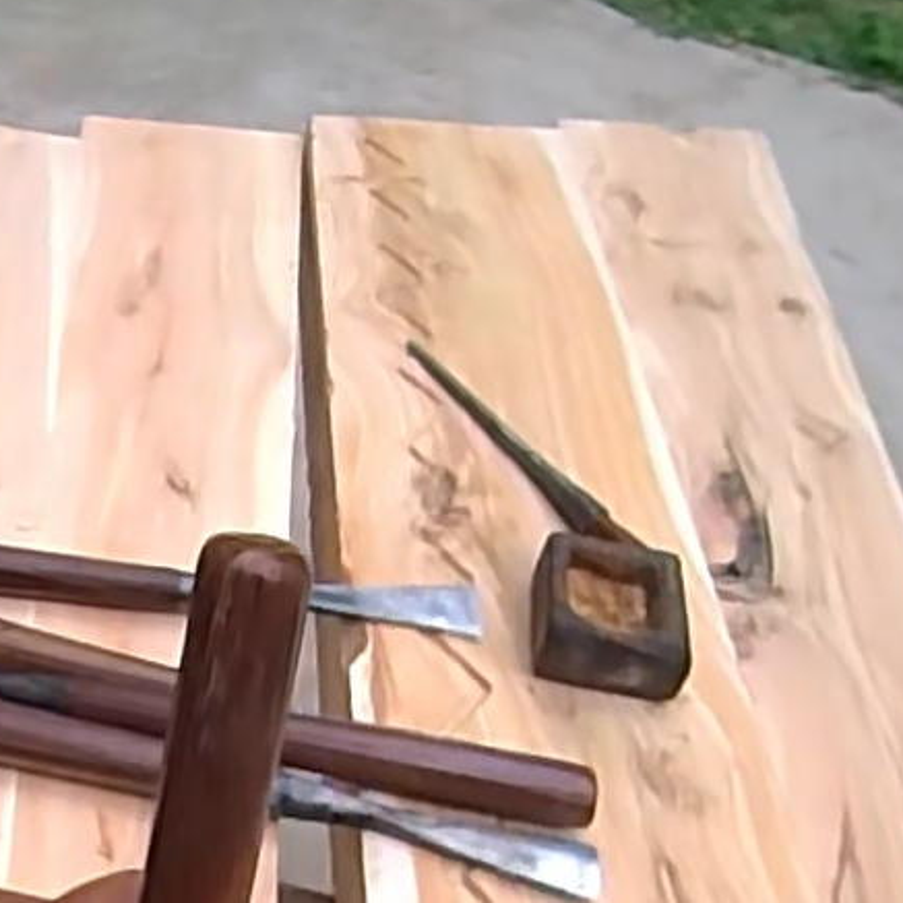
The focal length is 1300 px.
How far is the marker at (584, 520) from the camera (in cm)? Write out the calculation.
Edges: (409, 342), (672, 698)
True size across the view ≈ 16.9 cm
Size in pixels = √((672 - 409)² + (698 - 342)²) = 443 px
Distance = focal length × true size / size in pixels = 1300 × 16.9 / 443 = 49.6 cm
